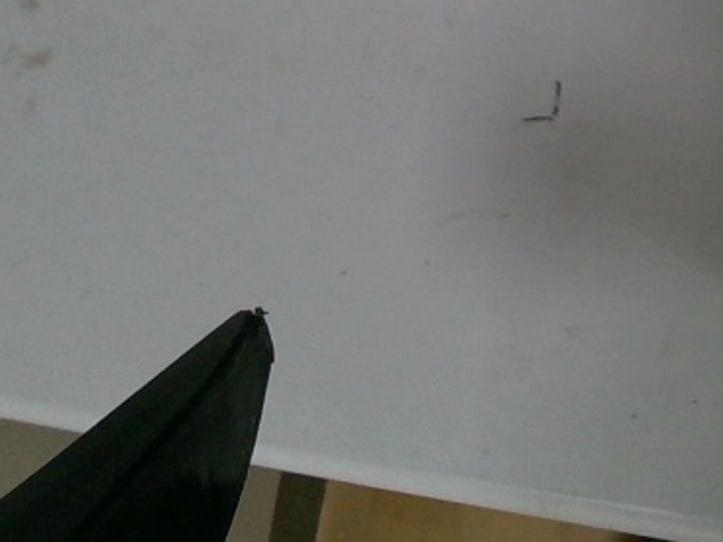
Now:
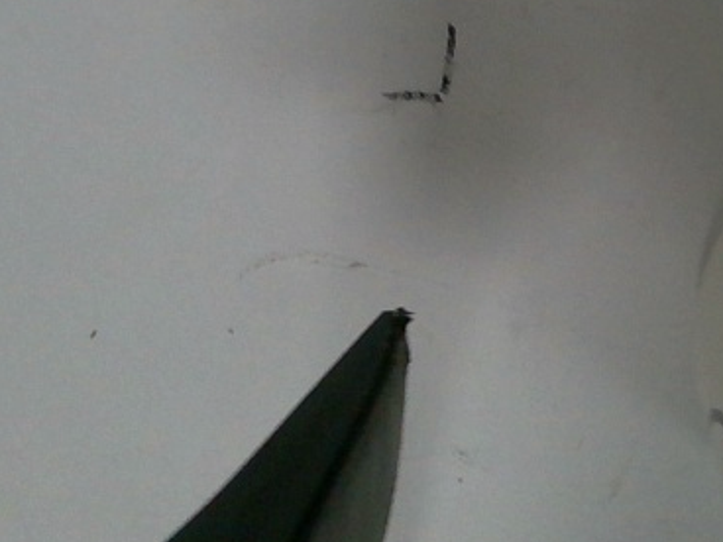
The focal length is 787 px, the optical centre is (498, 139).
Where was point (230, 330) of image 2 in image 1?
[428, 260]
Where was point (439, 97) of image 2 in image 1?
[551, 118]
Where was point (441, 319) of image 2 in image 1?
[554, 244]
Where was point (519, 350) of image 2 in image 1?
[601, 260]
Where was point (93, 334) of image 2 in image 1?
[345, 269]
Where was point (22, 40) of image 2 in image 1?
[324, 106]
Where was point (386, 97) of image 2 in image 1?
[522, 120]
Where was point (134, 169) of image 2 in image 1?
[379, 170]
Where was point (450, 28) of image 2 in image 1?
[558, 83]
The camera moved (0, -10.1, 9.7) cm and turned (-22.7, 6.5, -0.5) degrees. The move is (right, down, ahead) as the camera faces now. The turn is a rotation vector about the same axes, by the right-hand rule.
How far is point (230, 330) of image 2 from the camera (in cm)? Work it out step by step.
Same point in image 1: (428, 260)
Lens distortion: small
Without the rotation = (428, 260) rotated by (22.7, -6.5, 0.5) degrees = (334, -59)
Shift in y = -59 - 330 = -389 px
Pixels from centre = -59 - 139 = -198 px
Depth = (focal length * move down - pixels from centre * move ahead) / shift = (787 * (-10.1) - (-198) * 9.7) / (-389) = (-7948.7 - (-1920.6)) / (-389) = -6028.1 / (-389) = 15.5 cm
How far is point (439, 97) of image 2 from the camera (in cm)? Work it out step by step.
Same point in image 1: (551, 118)
Lens distortion: small
Without the rotation = (551, 118) rotated by (22.7, -6.5, 0.5) degrees = (463, -215)
Shift in y = -215 - 97 = -312 px
Pixels from centre = -215 - 139 = -354 px
Depth = (focal length * move down - pixels from centre * move ahead) / shift = (787 * (-10.1) - (-354) * 9.7) / (-312) = (-7948.7 - (-3433.8)) / (-312) = -4514.9 / (-312) = 14.5 cm
